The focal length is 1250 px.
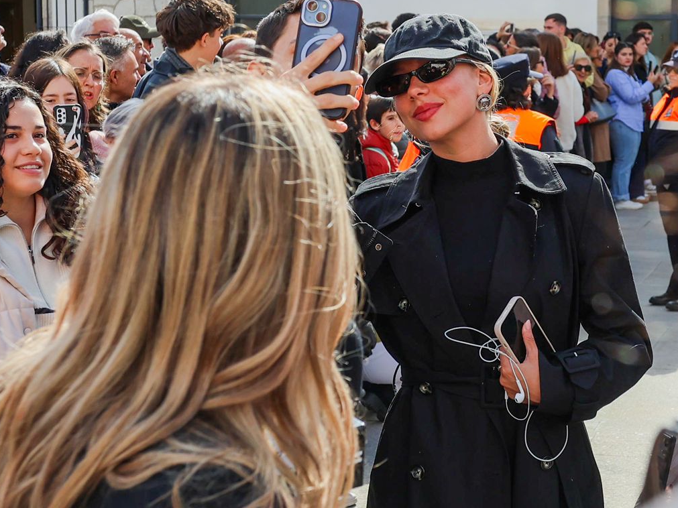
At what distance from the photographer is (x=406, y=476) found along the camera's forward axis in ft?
9.91

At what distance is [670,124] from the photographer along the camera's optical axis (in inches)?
342

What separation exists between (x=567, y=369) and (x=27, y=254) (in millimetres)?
1476

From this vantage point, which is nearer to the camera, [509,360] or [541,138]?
[509,360]

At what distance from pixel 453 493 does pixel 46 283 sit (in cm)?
123

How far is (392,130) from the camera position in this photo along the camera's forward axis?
20.7ft

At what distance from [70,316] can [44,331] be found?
131 millimetres

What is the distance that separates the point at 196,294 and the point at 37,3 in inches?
635

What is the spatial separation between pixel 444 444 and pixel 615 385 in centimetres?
44

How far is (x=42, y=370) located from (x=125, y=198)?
0.24 meters

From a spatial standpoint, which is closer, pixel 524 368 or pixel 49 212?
pixel 524 368

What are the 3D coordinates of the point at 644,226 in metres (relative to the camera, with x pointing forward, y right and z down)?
(11.41, 2.84, -0.25)

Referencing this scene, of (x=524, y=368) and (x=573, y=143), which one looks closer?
(x=524, y=368)

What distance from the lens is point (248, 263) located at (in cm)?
166

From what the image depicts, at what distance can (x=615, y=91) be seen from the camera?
1261 cm

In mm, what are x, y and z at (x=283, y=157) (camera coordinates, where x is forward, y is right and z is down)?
(1715, -75, -132)

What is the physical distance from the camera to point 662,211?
27.4 ft

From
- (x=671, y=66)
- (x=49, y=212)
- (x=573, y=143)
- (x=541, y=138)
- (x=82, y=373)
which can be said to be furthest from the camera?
(x=573, y=143)

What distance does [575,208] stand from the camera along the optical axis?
3.04 m

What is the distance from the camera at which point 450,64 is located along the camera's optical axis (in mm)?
3093

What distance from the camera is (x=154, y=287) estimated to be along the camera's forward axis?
64.7 inches

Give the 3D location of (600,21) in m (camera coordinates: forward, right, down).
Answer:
(14.93, 3.19, -2.85)

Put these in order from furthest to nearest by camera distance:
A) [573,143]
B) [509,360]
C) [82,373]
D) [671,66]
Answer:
[573,143], [671,66], [509,360], [82,373]
